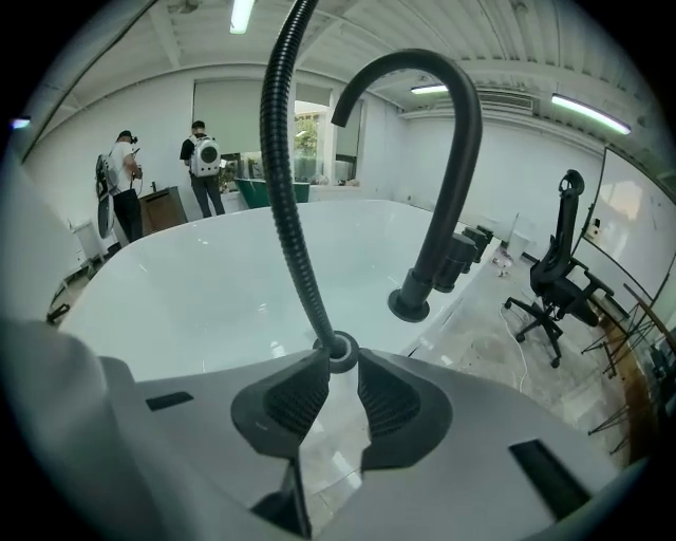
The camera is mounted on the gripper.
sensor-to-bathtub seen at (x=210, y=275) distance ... 0.58 metres.
